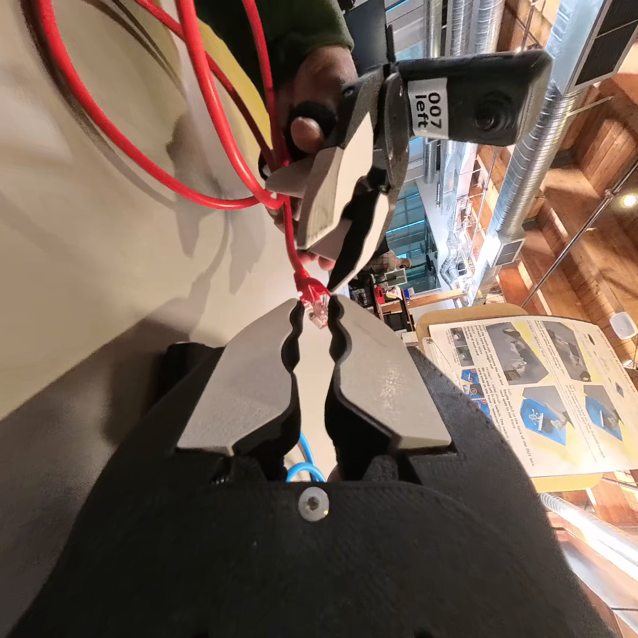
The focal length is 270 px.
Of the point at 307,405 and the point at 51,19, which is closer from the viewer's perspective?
the point at 51,19

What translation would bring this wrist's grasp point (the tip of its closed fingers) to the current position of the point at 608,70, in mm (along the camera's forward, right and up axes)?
(1850, 2161, 1839)

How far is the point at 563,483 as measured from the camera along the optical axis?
42.4 centimetres

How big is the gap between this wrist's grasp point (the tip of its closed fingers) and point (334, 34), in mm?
212

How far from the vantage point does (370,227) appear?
189 millimetres

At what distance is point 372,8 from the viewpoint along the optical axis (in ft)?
13.373

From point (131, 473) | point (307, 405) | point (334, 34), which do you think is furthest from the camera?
point (307, 405)

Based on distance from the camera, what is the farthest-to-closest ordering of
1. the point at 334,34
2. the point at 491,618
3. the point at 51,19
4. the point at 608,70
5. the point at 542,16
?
the point at 542,16 > the point at 608,70 > the point at 334,34 > the point at 51,19 > the point at 491,618

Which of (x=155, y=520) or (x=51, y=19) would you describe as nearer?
(x=155, y=520)

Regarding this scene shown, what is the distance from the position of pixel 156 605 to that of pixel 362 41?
611.2 centimetres

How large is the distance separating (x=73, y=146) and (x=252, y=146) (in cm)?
22.8

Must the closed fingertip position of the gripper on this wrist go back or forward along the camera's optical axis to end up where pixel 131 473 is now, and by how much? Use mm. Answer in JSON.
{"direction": "back", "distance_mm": 86}

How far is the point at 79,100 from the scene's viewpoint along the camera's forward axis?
11.9 centimetres

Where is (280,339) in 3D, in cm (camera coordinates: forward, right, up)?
(9.8, -1.4, -0.7)

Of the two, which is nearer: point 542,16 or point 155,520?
point 155,520

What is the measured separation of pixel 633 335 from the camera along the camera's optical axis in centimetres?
253.8

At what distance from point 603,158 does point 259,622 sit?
4617 millimetres

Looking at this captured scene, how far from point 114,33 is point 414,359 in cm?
23.9

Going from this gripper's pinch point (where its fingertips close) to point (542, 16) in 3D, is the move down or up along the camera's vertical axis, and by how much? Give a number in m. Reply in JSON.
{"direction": "up", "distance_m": 3.223}

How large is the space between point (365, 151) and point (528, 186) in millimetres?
4052

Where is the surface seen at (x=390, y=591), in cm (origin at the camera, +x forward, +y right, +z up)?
(4.0, 1.1, -4.1)

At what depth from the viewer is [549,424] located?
1.508ft

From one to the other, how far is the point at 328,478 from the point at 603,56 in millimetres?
3295

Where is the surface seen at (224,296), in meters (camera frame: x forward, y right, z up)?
(0.194, -0.069, 0.016)

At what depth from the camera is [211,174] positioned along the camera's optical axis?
21.5 cm

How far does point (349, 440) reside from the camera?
0.236ft

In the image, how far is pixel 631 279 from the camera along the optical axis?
8.954 ft
